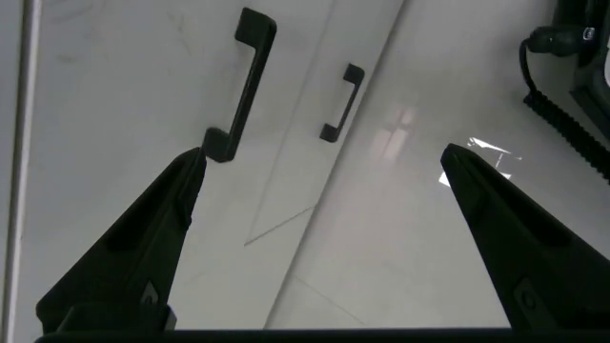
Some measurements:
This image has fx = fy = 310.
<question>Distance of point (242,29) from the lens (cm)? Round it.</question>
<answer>19cm.</answer>
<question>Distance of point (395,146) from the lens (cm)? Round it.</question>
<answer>That's 58cm.</answer>
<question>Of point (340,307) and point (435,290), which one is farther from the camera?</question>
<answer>point (340,307)</answer>
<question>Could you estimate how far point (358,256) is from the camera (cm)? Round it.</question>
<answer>Somewhere near 64cm.</answer>
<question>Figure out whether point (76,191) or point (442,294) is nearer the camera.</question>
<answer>Pretty sure it's point (76,191).</answer>
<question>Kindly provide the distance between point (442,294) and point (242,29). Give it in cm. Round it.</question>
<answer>That's roughly 57cm.</answer>
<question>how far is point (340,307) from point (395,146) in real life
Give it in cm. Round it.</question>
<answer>Approximately 36cm.</answer>
